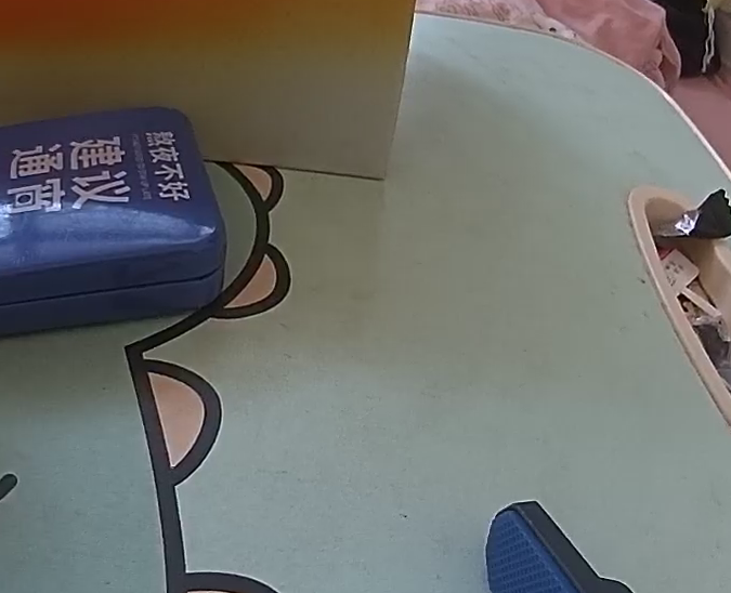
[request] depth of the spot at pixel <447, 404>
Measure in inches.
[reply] 5.6
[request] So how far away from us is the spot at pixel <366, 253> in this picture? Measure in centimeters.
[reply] 17.4
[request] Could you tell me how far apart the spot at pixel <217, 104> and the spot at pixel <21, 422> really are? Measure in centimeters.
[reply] 10.2
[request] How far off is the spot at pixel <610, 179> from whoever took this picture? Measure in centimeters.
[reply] 22.5
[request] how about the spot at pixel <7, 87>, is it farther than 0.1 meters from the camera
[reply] Yes
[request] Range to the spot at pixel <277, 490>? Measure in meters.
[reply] 0.122
